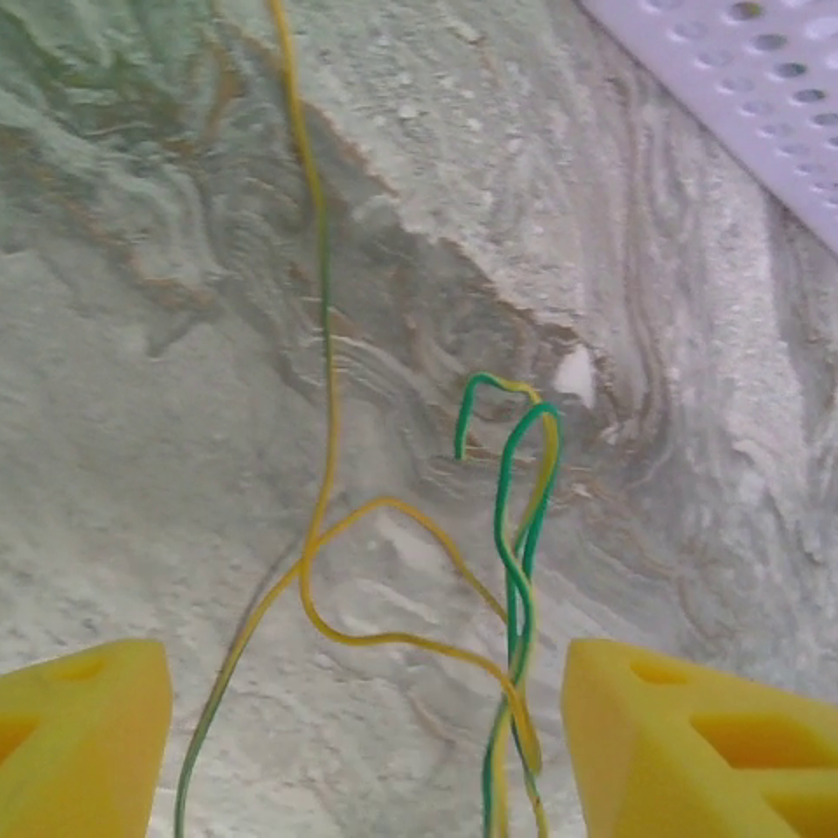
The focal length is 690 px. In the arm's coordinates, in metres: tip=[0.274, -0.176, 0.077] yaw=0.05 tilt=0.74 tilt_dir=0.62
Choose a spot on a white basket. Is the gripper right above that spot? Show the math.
White basket: pixel (795, 82)
Spot straight below the gripper: (181, 571)
Offset right in the image ≈ 0.169 m
Offset up in the image ≈ 0.125 m
Image right, in the arm's axes = (cos(yaw), sin(yaw)) = (cos(0.05), sin(0.05)) = (0.999, 0.050)
Image up, in the arm's axes = (-sin(yaw), cos(yaw)) = (-0.050, 0.999)
Move = offset right × image right + offset up × image up = 0.169 × (0.999, 0.050) + 0.125 × (-0.050, 0.999) = (0.163, 0.133) m
New position = tip + move = (0.274, -0.176) + (0.163, 0.133) = (0.437, -0.043) m
Length of the move = √(0.163² + 0.133²) = 0.210 m
Lined up (within 0.02 m)? 0.210 ≥ 0.02, so no
